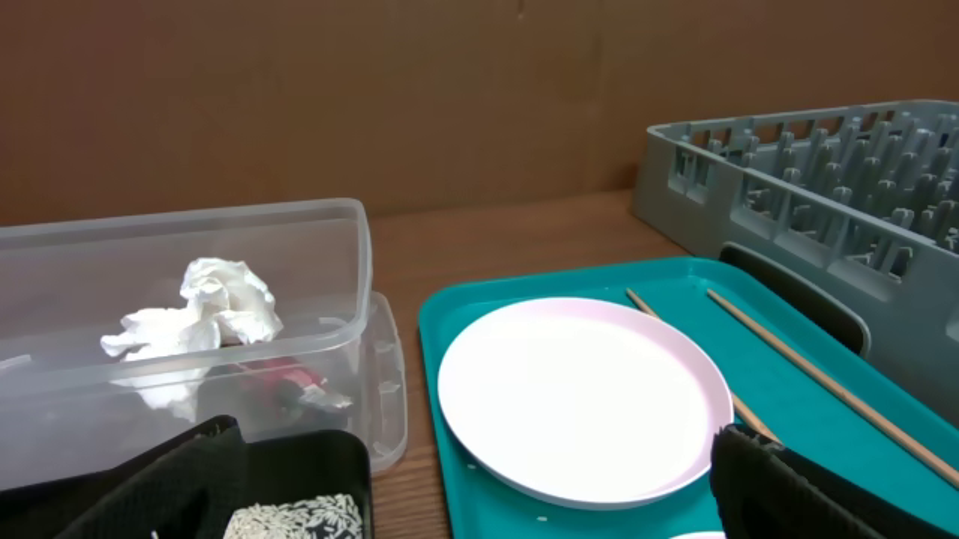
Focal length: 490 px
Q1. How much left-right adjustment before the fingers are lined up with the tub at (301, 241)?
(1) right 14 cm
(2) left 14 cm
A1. 2

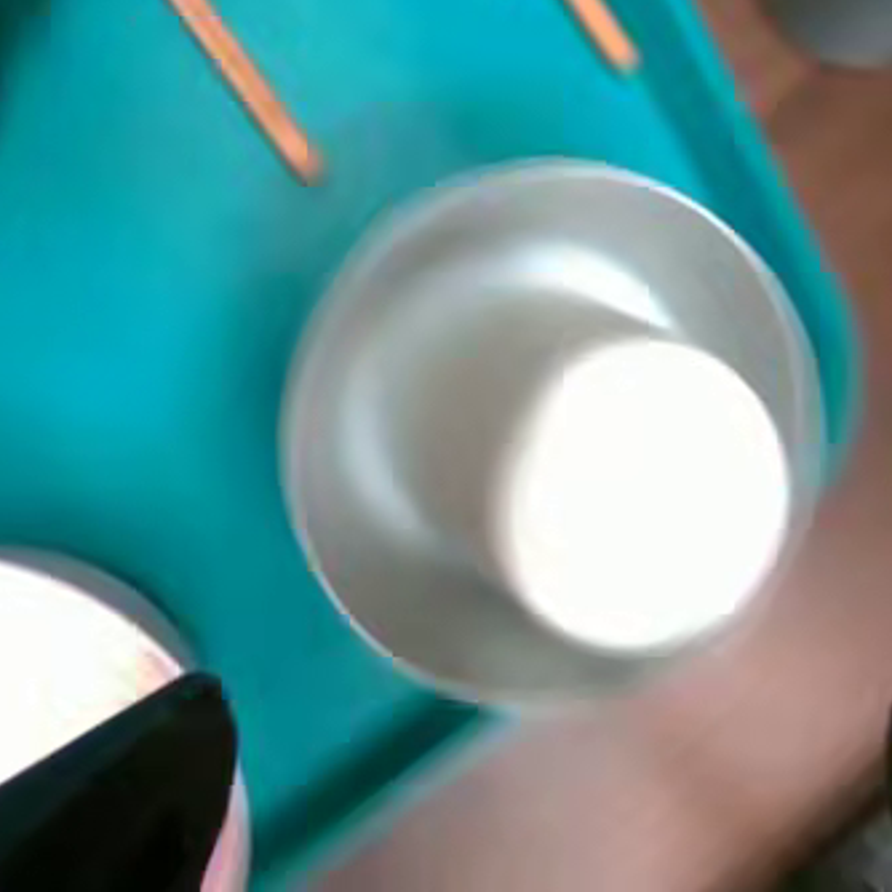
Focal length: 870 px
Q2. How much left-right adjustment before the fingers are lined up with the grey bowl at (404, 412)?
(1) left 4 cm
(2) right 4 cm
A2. 1

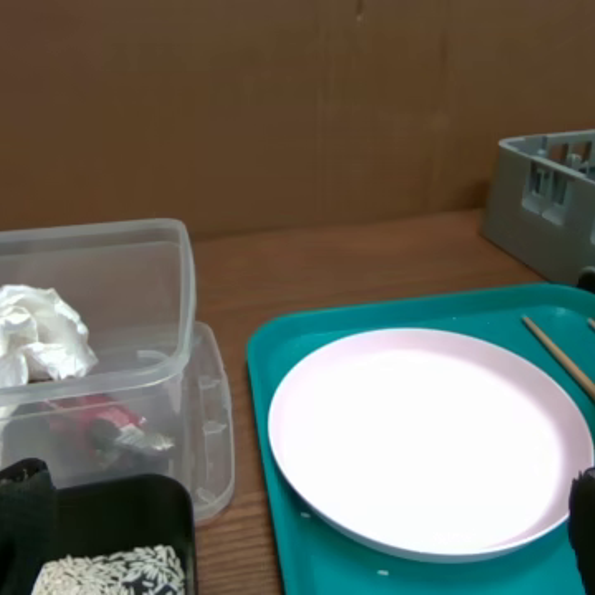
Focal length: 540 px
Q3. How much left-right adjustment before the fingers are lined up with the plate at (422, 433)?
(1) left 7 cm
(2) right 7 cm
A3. 2

